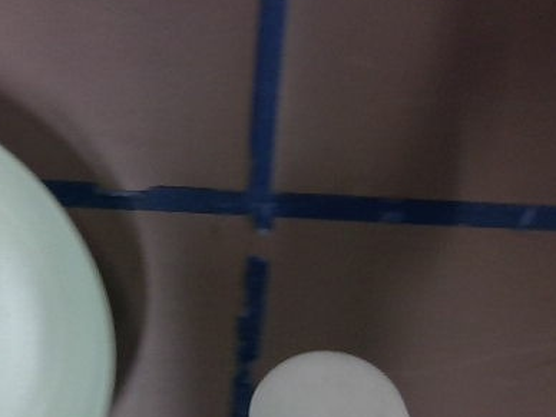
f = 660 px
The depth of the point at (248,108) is 25cm.
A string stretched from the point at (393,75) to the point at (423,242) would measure 7cm.
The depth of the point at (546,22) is 25cm.
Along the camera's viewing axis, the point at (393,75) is 25cm out.
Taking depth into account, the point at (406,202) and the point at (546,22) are 8cm apart.
